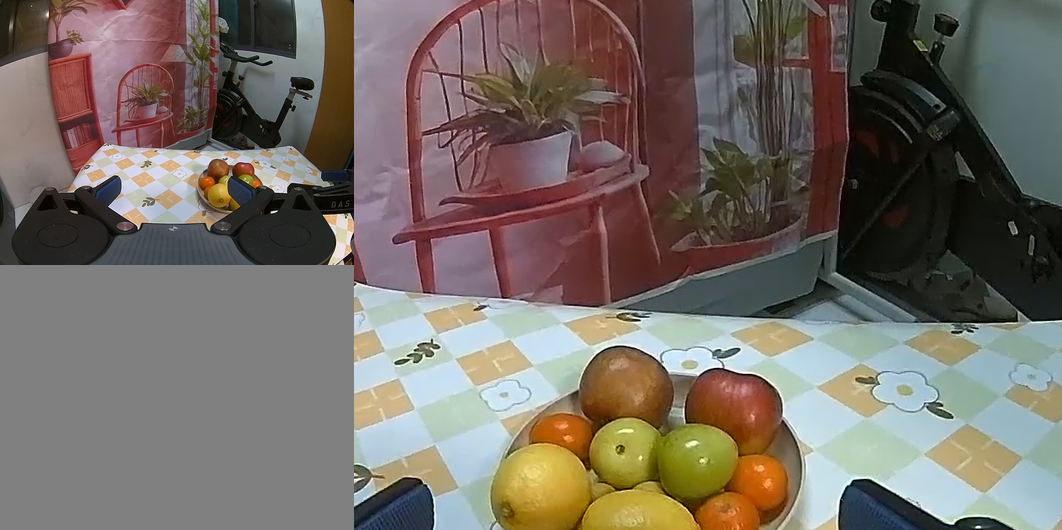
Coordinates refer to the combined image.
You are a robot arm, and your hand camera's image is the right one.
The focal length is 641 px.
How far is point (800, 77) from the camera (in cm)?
119.0
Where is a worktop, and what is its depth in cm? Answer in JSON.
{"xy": [979, 446], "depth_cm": 41.0}
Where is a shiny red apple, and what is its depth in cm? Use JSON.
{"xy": [732, 409], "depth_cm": 39.2}
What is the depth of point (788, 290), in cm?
143.7
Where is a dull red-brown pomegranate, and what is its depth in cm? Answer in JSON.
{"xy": [624, 385], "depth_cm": 42.2}
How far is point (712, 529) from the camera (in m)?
0.346
